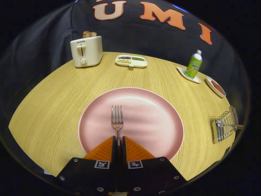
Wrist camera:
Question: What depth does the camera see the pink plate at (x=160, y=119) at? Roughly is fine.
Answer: 19 centimetres.

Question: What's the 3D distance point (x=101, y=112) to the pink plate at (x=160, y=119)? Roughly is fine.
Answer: 13 centimetres.

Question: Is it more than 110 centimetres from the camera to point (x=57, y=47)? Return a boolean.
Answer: False

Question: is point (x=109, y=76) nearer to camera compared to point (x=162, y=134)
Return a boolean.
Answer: False

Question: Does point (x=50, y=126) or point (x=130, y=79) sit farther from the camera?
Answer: Point (x=130, y=79).

